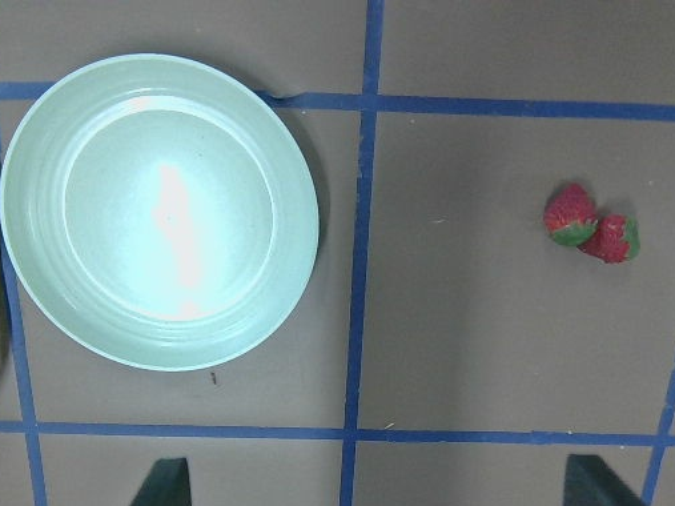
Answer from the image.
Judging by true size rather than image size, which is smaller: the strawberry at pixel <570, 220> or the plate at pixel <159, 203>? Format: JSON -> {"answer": "strawberry"}
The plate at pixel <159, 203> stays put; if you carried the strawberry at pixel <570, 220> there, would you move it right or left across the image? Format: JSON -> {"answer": "left"}
